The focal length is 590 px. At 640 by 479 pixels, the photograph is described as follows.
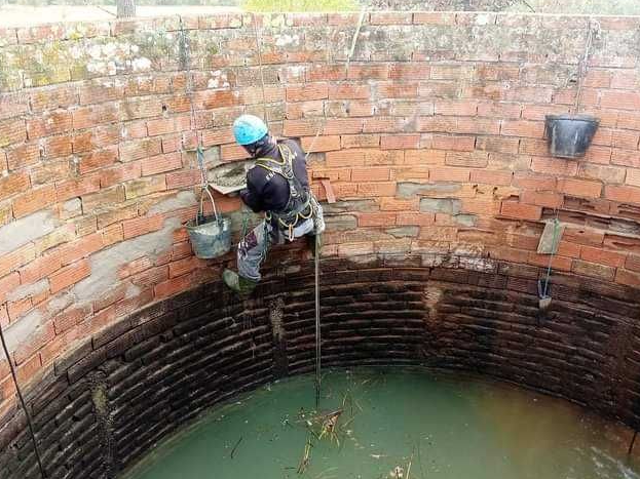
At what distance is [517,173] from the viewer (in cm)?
424

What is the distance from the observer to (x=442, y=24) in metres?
3.93

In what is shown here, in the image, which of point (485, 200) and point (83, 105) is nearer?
point (83, 105)

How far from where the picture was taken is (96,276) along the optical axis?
361 cm

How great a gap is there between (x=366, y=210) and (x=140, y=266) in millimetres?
1700

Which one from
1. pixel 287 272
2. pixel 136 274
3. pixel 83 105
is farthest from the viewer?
pixel 287 272

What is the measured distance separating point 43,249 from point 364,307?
2533 mm

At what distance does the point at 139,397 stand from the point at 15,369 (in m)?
1.02

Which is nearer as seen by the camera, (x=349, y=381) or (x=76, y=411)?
(x=76, y=411)

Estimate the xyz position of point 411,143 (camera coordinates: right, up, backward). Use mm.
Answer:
(658, 695, -4282)

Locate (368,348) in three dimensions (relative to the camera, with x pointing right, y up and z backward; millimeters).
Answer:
(410, -926, -5018)

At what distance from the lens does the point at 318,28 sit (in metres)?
3.87

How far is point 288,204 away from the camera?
369cm

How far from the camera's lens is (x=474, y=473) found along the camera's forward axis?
161 inches

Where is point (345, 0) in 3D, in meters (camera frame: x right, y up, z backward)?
(0.47, 4.36, -10.85)

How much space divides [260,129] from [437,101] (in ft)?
4.62

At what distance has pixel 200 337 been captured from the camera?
4.34 metres

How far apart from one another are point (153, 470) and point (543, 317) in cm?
314

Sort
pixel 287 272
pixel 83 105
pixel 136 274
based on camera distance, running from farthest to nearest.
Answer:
pixel 287 272
pixel 136 274
pixel 83 105

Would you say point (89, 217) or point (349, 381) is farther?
point (349, 381)

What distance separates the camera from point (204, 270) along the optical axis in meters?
4.23

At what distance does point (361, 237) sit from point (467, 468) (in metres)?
1.83

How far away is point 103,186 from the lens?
11.3 ft
